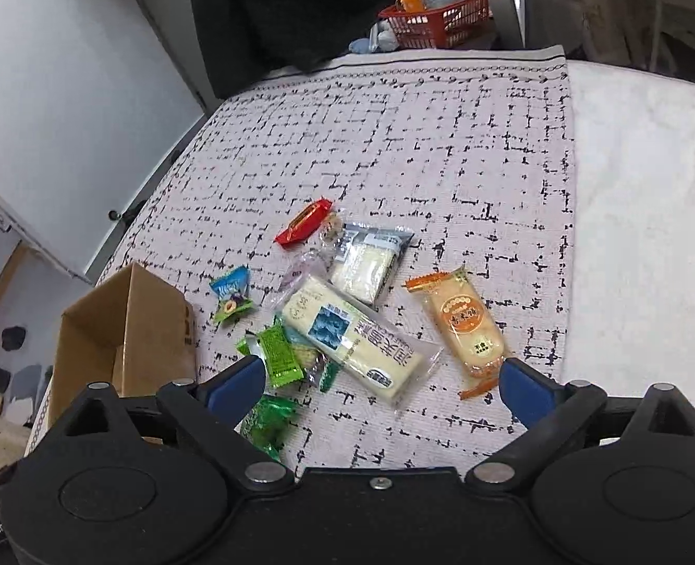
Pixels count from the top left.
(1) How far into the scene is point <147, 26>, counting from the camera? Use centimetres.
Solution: It's 123.4 cm away.
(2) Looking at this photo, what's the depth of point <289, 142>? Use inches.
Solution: 20.7 in, roughly.
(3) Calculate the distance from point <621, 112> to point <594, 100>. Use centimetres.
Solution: Around 3.9 cm.
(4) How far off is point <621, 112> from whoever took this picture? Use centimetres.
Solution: I'd estimate 34.8 cm.
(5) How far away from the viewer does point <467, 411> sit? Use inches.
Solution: It's roughly 10.3 in from the lens.
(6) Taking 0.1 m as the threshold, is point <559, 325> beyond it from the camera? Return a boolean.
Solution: True
